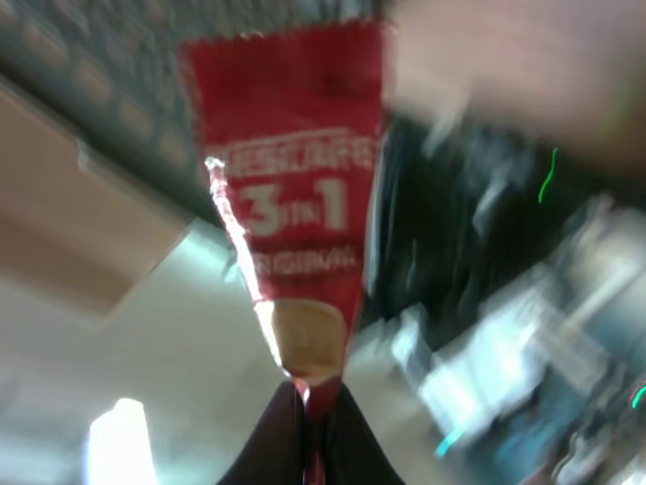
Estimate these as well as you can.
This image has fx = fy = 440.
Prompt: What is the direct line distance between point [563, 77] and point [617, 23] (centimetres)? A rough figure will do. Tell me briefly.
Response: About 6 centimeters.

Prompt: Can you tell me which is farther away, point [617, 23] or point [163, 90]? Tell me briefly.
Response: Point [163, 90] is more distant.

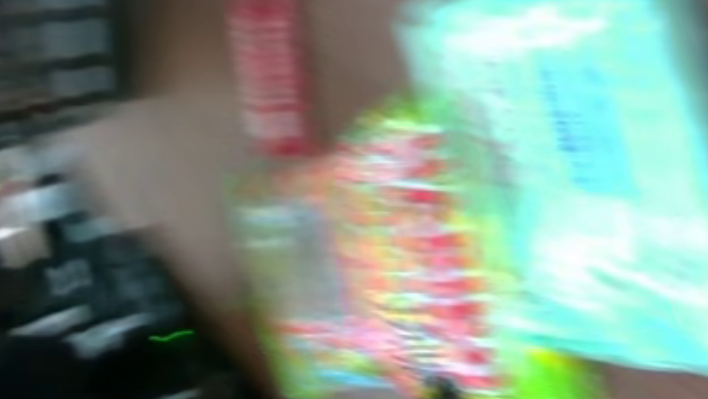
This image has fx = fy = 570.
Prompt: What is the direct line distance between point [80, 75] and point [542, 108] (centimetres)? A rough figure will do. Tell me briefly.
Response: About 37 centimeters.

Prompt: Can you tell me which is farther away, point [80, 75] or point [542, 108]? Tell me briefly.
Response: Point [80, 75] is more distant.

